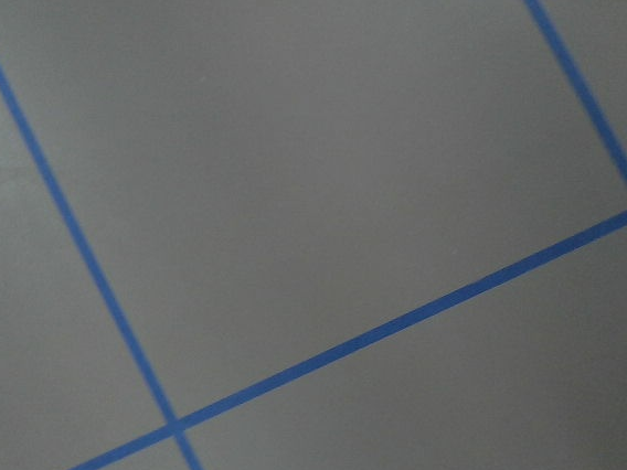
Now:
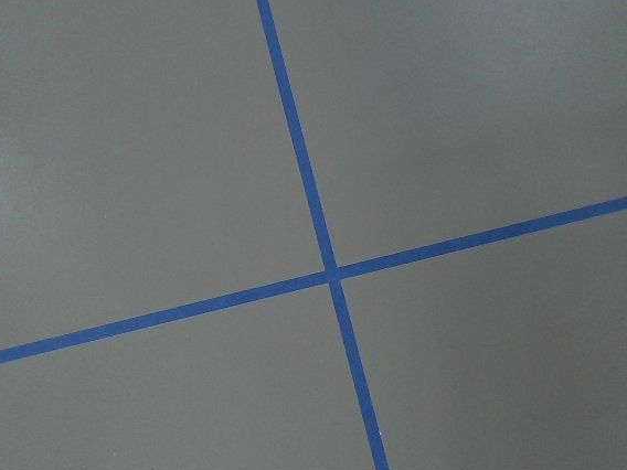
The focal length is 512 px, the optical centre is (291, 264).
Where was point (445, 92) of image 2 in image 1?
[246, 218]
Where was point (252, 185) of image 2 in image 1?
[81, 356]
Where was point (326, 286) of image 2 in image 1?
[171, 440]
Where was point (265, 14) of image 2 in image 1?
[53, 179]
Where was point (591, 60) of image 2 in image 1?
[393, 145]
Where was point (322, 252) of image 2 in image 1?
[161, 407]
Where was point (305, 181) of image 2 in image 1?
[129, 341]
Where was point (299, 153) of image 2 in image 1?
[118, 314]
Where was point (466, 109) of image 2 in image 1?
[271, 232]
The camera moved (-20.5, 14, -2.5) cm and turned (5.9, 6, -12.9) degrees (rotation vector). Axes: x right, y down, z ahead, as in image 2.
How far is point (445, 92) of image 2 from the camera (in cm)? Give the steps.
Same point in image 1: (246, 218)
Lens distortion: small
Without the rotation = (246, 218) rotated by (-5.9, -6, 12.9) degrees = (198, 255)
Disparity in x = 198 − 445 = -247 px
Pixels from centre = 198 − 291 = -93 px
Depth = (focal length × move right − pixels from centre × move ahead) ÷ disparity = (512 × (-20.5) − (-93) × (-2.5)) ÷ (-247) = (-10496 − 232.5) ÷ (-247) = -10728.5 ÷ (-247) = 43.4 cm
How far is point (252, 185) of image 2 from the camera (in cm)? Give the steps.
Same point in image 1: (81, 356)
Lens distortion: small
Without the rotation = (81, 356) rotated by (-5.9, -6, 12.9) degrees = (-12, 358)
Disparity in x = -12 − 252 = -264 px
Pixels from centre = -12 − 291 = -303 px
Depth = (focal length × move right − pixels from centre × move ahead) ÷ disparity = (512 × (-20.5) − (-303) × (-2.5)) ÷ (-264) = (-10496 − 757.5) ÷ (-264) = -11253.5 ÷ (-264) = 42.6 cm
